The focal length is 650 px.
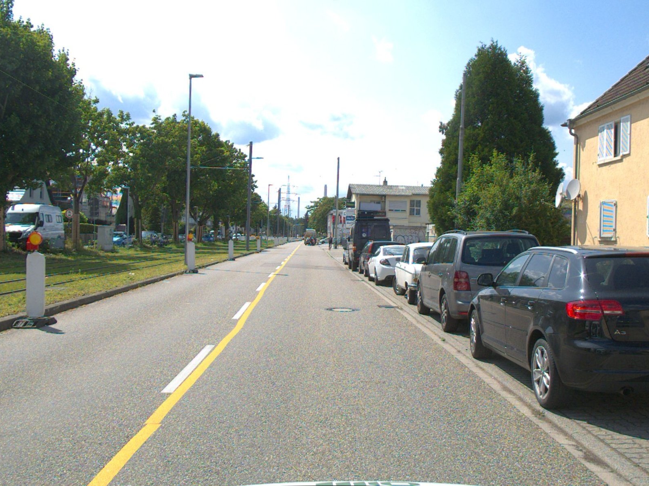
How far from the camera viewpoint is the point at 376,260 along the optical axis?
22.6 m

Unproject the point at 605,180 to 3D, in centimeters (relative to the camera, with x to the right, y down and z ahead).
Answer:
(1086, -230, 2513)

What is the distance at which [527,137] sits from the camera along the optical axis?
40306 mm

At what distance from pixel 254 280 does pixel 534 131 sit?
82.4 feet

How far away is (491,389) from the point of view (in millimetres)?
6731

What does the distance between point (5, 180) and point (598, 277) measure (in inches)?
1260

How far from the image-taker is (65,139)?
1308 inches

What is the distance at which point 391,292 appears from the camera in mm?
19080

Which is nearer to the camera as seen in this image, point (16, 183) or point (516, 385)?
point (516, 385)

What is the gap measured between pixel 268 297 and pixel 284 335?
6254 mm

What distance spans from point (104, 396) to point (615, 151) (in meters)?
23.6

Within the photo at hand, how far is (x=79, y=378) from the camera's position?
720cm

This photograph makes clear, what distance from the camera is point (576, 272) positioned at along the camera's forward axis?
220 inches

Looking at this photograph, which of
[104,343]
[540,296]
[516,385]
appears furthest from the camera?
[104,343]

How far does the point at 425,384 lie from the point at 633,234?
18796mm

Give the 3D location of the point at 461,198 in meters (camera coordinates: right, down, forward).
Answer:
(7.67, -2.37, 36.42)

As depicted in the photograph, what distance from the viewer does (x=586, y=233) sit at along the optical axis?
26.8 meters

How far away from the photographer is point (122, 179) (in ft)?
178

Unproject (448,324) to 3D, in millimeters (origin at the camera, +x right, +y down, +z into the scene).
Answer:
(2062, 1294, 10915)

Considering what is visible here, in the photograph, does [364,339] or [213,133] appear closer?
[364,339]

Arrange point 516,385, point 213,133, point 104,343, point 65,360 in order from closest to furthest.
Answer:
point 516,385 → point 65,360 → point 104,343 → point 213,133

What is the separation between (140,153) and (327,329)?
1864 inches

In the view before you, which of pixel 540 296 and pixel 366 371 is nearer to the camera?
pixel 540 296
